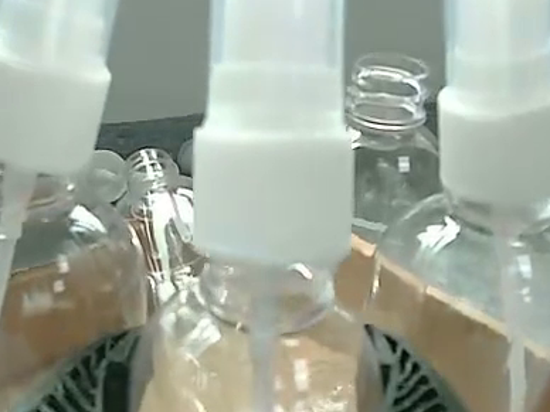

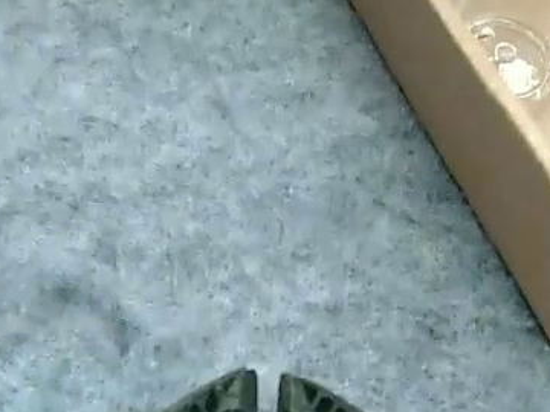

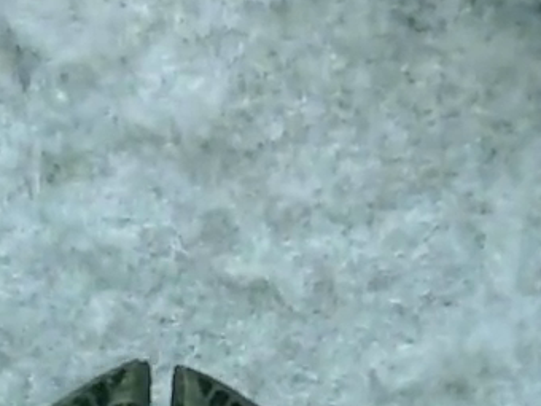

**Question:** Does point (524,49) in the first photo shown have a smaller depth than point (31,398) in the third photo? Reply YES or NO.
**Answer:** YES.

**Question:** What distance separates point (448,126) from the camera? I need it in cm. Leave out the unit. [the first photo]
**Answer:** 11.4

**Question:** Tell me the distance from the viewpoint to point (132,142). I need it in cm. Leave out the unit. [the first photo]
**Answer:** 35.9

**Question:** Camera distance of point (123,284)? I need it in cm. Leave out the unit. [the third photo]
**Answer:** 13.7

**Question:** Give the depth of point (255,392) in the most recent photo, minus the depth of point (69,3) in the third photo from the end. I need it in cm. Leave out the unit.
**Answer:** 4.8

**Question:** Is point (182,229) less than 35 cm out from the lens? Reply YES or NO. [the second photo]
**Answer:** YES.

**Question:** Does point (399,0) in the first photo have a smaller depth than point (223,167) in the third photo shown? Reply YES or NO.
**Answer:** NO.

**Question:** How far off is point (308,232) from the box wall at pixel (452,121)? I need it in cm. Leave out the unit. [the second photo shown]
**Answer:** 5.1

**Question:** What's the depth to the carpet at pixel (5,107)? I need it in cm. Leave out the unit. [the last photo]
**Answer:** 14.4

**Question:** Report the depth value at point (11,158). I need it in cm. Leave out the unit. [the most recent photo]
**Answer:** 14.2

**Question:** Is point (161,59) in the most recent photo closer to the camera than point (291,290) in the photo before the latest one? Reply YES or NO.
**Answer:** YES.

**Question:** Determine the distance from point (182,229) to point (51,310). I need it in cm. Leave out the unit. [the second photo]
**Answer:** 4.0

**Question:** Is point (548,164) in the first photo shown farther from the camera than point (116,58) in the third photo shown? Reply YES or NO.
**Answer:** NO.

